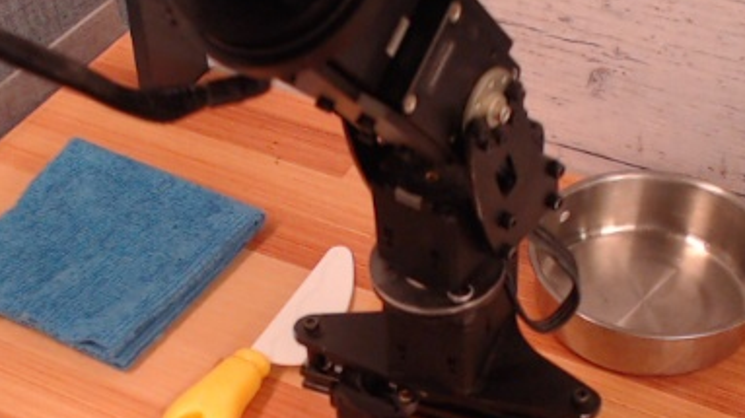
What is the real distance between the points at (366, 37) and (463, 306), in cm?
10.4
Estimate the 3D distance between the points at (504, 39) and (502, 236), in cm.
5.7
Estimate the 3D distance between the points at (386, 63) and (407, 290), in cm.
9.2
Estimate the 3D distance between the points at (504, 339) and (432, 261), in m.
0.07
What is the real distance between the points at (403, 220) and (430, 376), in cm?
6.2
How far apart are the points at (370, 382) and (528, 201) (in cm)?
9.8
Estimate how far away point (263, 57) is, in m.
0.23
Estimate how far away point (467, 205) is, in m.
0.32
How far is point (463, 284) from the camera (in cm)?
33.5
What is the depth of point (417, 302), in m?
0.34
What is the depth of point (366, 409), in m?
0.39
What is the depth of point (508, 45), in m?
0.29
